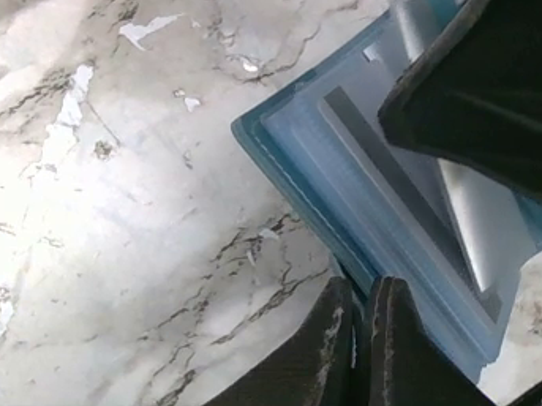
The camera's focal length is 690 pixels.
pixel <498, 45> distance to camera: 14 cm
pixel <397, 119> depth (from camera): 18 cm
measured depth of pixel <417, 253>: 19 cm
pixel <534, 274> range from camera: 25 cm
depth offset pixel <368, 68> relative to pixel <425, 106>: 3 cm
pixel <455, 188> depth from viewpoint: 18 cm
